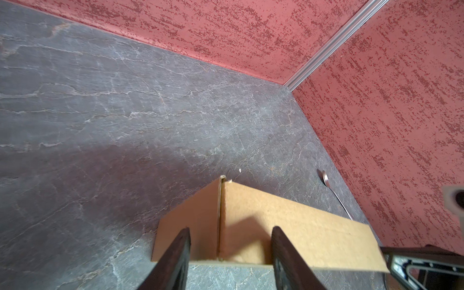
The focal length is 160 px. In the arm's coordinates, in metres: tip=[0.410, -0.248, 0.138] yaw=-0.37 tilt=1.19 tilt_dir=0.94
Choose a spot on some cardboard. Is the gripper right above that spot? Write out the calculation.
Cardboard: pixel (231, 214)
Spot straight below the gripper: (228, 238)
Gap right in the picture ~ -0.005 m
Gap up in the picture ~ 0.009 m
Picture right, in the arm's axes = (cos(yaw), sin(yaw)) = (cos(-0.37), sin(-0.37)) = (0.932, -0.362)
Picture up, in the arm's axes = (-sin(yaw), cos(yaw)) = (0.362, 0.932)
Move = gap right * picture right + gap up * picture up = -0.005 * (0.932, -0.362) + 0.009 * (0.362, 0.932) = (-0.001, 0.010) m
New position = tip + move = (0.410, -0.248) + (-0.001, 0.010) = (0.409, -0.238) m
Length of the move = sqrt((-0.001)**2 + 0.010**2) = 0.010 m
Lined up (within 0.02 m)? 0.010 < 0.02, so yes
